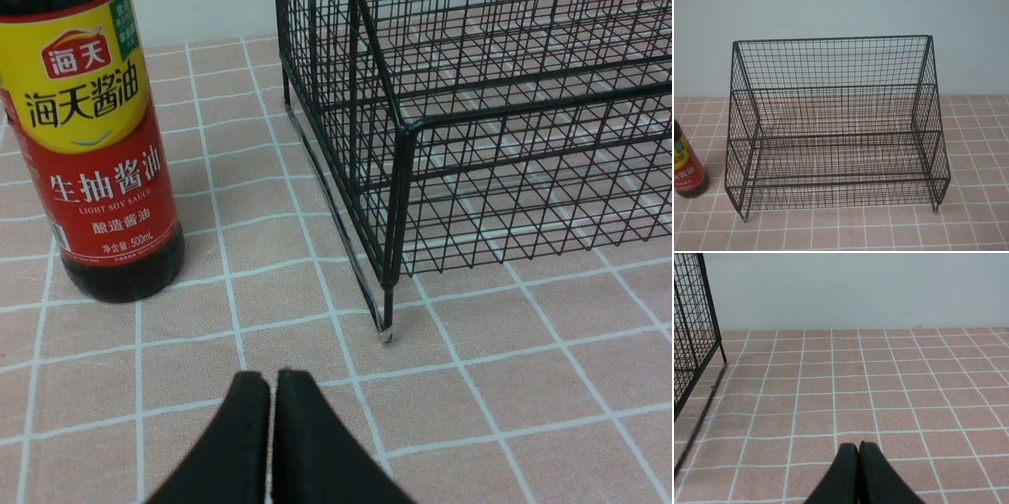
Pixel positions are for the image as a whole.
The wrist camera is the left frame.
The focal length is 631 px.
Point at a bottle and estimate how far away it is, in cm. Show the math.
Pixel: (95, 175)
Edge pixels: (24, 159), (155, 113)
Apparent size = √((155 − 24)² + (159 − 113)²) = 139 px
Physical size ≈ 6.6 cm
Depth = focal length × physical size / apparent size = 631 × 6.6 / 139 = 30.0 cm
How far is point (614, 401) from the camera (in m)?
0.304
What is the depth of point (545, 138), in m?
0.464
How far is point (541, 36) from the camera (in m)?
0.573
